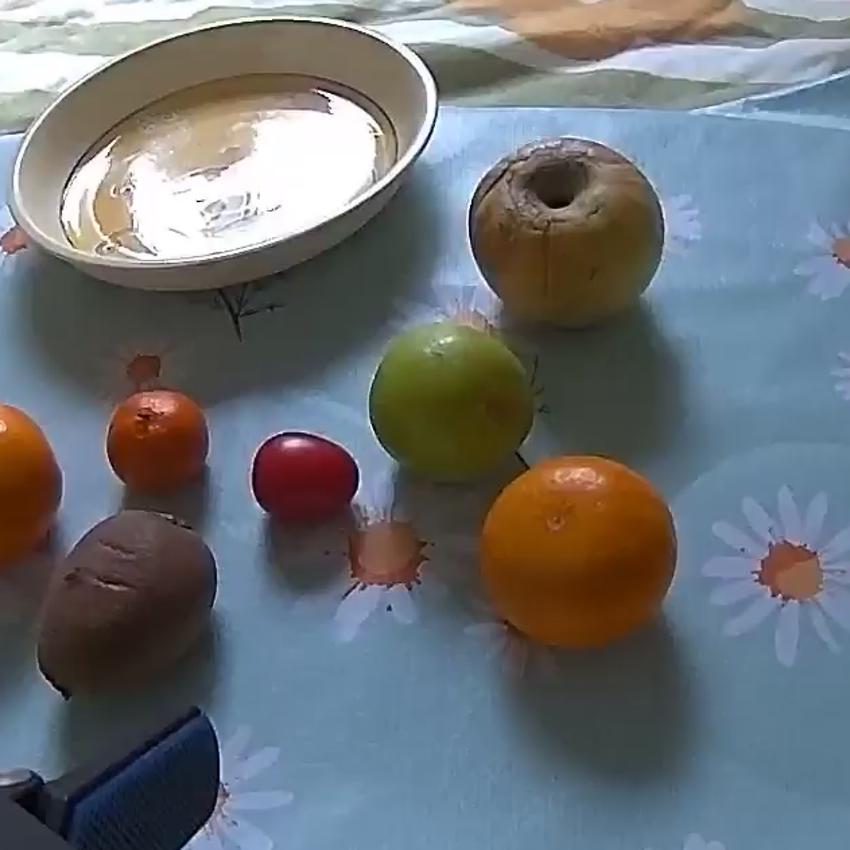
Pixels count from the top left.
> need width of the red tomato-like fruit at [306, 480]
Probably around 3.5 cm.
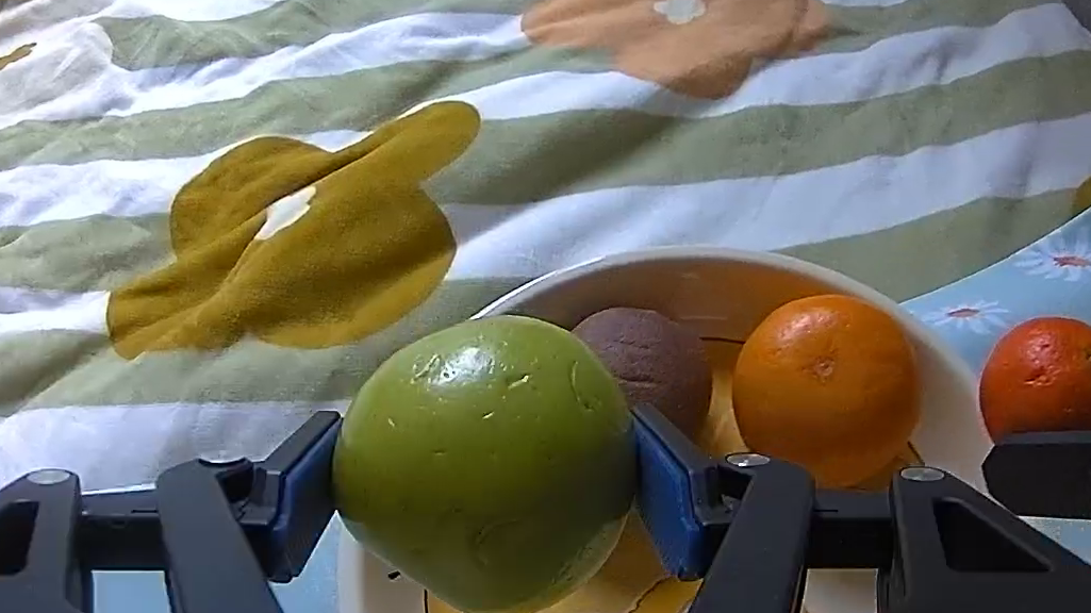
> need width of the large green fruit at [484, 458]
Probably around 4.8 cm.
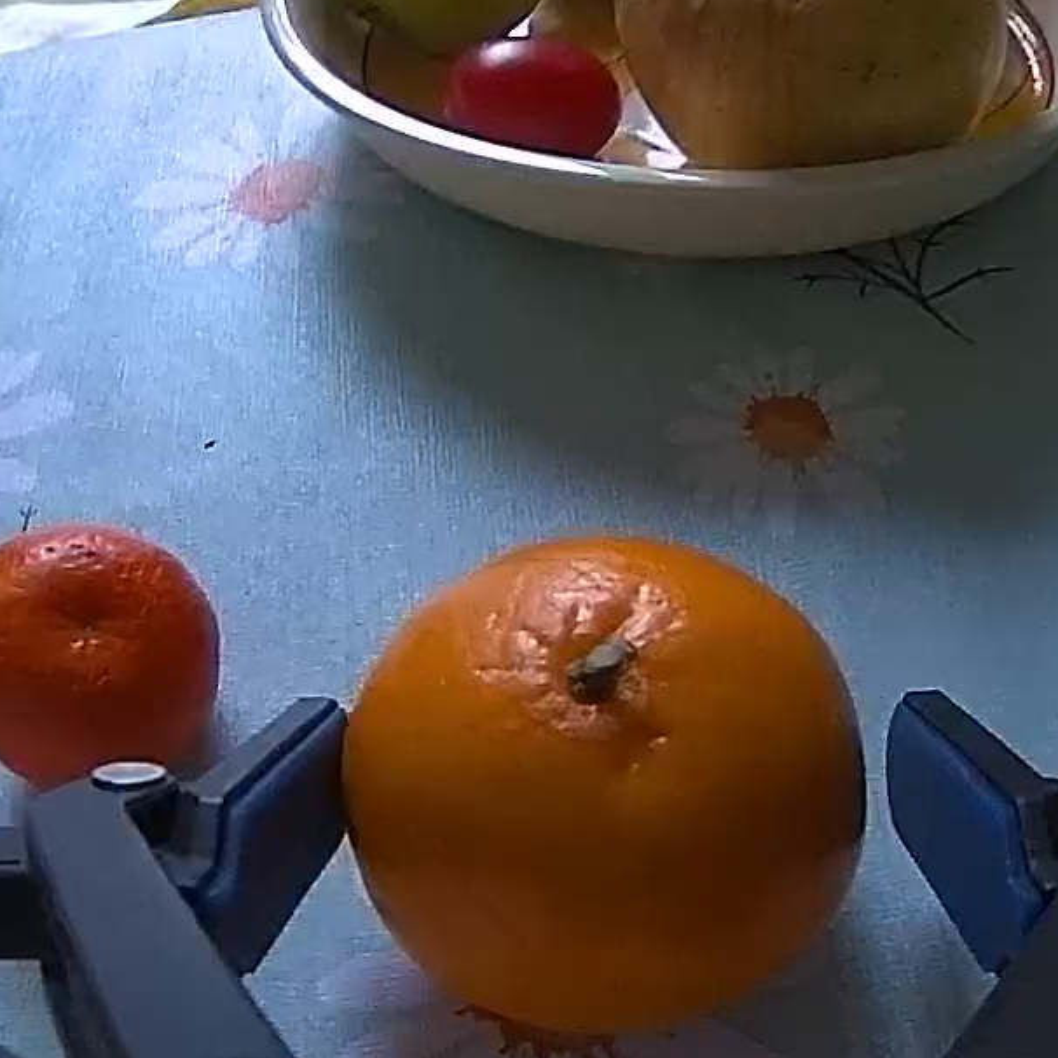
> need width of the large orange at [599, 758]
Probably around 5.2 cm.
